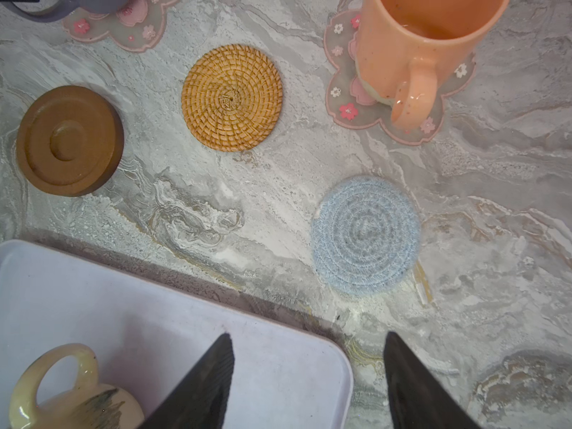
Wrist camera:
In the camera's image, would moving the rattan straight to the left head it toward the wooden disc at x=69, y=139?
[a] no
[b] yes

b

If the rattan should be pushed toward the wooden disc, do the fingers go on its left or right side in the camera image?
[a] left
[b] right

b

